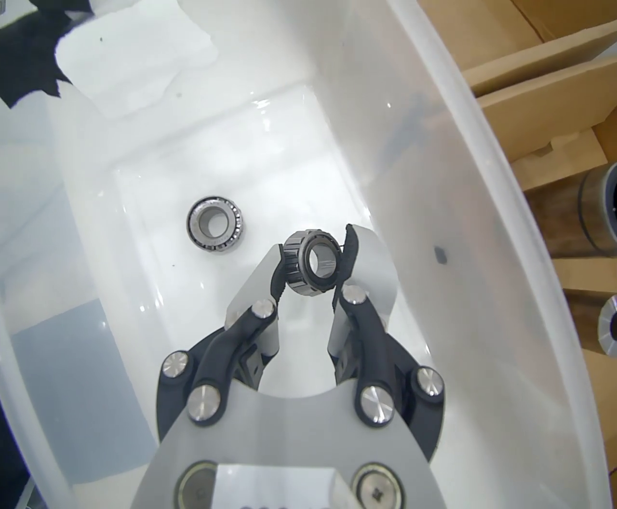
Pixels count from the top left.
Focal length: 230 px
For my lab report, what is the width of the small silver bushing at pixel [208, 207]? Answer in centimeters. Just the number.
3.8
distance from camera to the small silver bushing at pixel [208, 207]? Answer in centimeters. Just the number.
15.6
